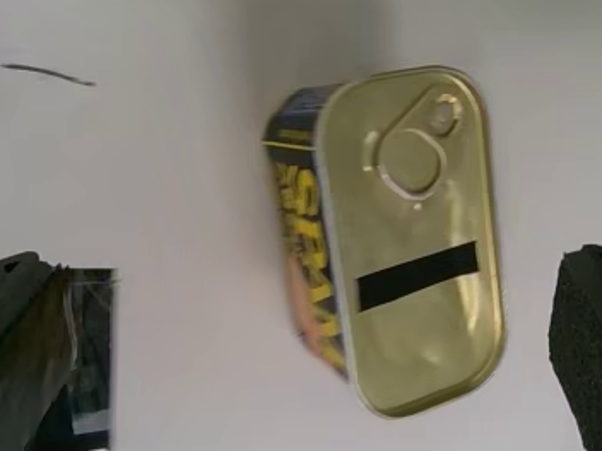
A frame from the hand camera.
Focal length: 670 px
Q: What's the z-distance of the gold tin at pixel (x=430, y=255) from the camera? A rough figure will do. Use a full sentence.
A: Seen from the camera, the gold tin at pixel (x=430, y=255) lies at a depth of 0.17 m.
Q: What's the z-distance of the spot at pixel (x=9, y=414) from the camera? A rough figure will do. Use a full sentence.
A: Seen from the camera, the spot at pixel (x=9, y=414) lies at a depth of 0.10 m.
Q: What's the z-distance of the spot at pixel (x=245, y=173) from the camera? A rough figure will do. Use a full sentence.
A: Seen from the camera, the spot at pixel (x=245, y=173) lies at a depth of 0.21 m.
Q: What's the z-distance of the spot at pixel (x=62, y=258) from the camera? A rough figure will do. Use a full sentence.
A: Seen from the camera, the spot at pixel (x=62, y=258) lies at a depth of 0.19 m.
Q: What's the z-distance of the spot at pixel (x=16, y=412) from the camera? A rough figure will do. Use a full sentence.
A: Seen from the camera, the spot at pixel (x=16, y=412) lies at a depth of 0.10 m.
